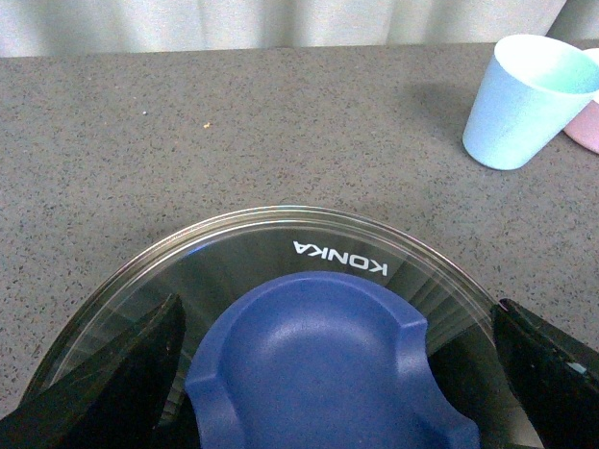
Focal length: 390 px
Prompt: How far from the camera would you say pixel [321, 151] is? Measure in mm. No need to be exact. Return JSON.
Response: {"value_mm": 311}

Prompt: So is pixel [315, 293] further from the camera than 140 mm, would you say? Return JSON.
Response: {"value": false}

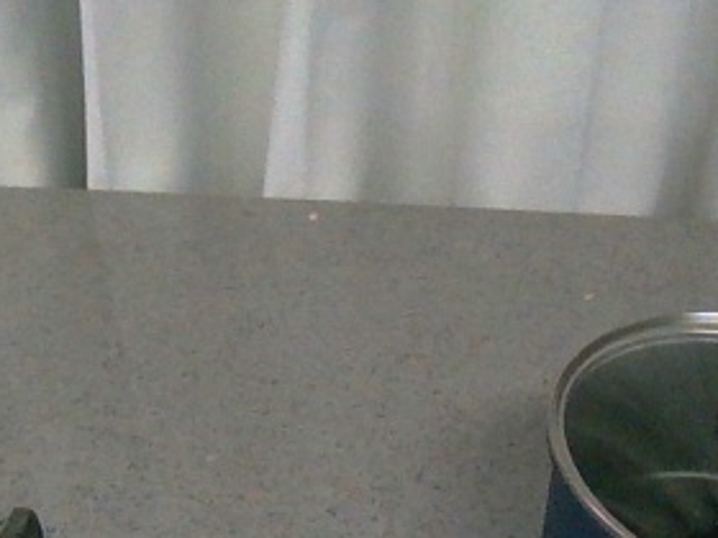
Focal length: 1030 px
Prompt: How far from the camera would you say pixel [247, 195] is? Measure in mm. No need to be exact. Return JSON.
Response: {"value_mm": 756}

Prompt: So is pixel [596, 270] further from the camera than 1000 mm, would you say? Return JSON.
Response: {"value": false}

